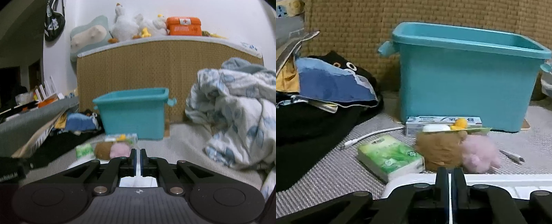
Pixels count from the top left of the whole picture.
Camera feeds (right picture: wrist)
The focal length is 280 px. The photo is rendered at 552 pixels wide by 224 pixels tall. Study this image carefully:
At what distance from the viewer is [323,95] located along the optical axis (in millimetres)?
441

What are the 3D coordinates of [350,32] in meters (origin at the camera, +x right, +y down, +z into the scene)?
(-0.154, -0.187, 0.634)

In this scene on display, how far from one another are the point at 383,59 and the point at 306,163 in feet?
1.234

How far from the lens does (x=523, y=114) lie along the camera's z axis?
1.501 feet

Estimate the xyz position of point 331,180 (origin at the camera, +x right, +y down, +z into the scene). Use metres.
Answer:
(-0.101, 0.082, 0.318)

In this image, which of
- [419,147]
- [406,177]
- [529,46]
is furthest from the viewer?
[529,46]

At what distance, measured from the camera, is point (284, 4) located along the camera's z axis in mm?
644

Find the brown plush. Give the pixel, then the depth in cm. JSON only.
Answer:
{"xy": [437, 150], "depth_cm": 34.3}

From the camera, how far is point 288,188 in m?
0.293

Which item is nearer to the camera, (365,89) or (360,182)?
(360,182)

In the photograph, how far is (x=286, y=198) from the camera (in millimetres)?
276

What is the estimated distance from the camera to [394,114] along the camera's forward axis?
0.520 meters

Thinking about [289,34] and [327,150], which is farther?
[289,34]

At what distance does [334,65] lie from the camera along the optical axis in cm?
52.6

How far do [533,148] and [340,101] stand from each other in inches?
12.89

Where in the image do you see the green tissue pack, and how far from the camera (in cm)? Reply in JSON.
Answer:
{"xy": [388, 155], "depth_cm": 33.2}

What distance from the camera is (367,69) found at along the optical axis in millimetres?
655

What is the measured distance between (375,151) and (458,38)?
0.320 metres

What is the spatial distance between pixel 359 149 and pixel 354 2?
0.407m

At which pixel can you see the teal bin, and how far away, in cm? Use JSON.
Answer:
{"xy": [465, 76], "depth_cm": 42.7}
